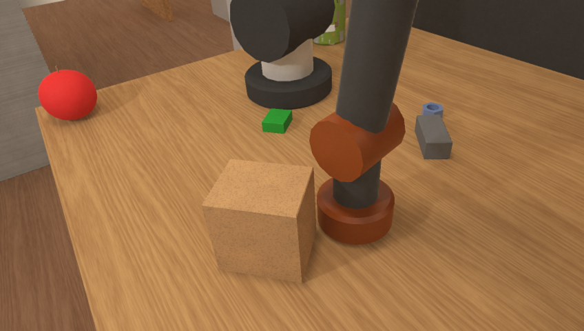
In terms of depth, which comes first from the camera: the nut near x=432, y=109 or the box near x=262, y=218?
A. the nut
B. the box
-> B.
What's the depth to point x=322, y=180?
A. 46 centimetres
B. 22 centimetres
-> A.
Report the depth value at the block near x=433, y=137.
A. 47 centimetres
B. 15 centimetres
C. 26 centimetres
D. 85 centimetres
-> A.
Q: distance between the box near x=262, y=218 and the nut near x=432, y=109?
A. 36 centimetres
B. 82 centimetres
C. 54 centimetres
D. 23 centimetres
-> A.
point x=367, y=186 further than 60 centimetres from cam
A. Yes
B. No
-> B.
which is nearer, point x=360, y=89 or point x=264, y=134
A. point x=264, y=134
B. point x=360, y=89
-> B.
What's the depth of point x=303, y=82 in this frame?
A. 38 centimetres
B. 24 centimetres
C. 60 centimetres
-> C.
Which is more close to camera, point x=24, y=227 or point x=422, y=119?
A. point x=422, y=119
B. point x=24, y=227
-> A.
